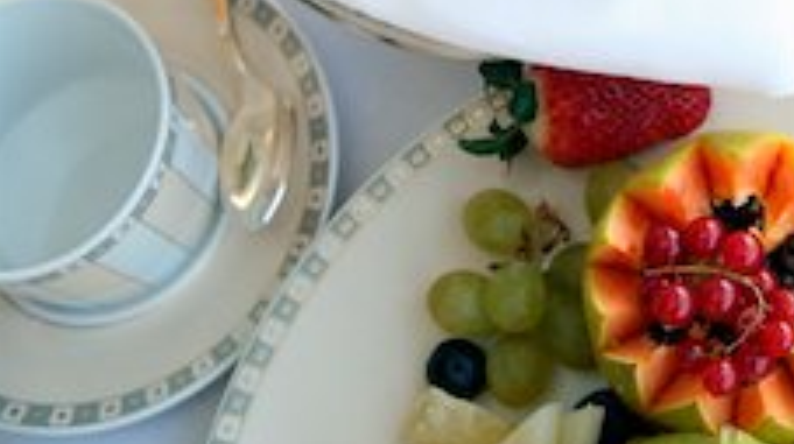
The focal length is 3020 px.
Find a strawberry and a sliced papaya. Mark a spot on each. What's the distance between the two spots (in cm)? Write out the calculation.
Strawberry: pixel (585, 113), depth ~ 81.4 cm
Sliced papaya: pixel (746, 291), depth ~ 77.1 cm
Gap across the image ~ 6.1 cm
Depth gap = 81.4 - 77.1 = 4.3 cm
Distance = sqrt(gap across the image**2 + depth gap**2) = sqrt(6.1**2 + 4.3**2) = 7.5 cm
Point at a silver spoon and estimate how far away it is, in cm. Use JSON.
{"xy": [250, 113], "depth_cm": 84.7}
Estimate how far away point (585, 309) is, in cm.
80.0
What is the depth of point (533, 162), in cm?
84.0
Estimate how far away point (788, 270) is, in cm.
78.4
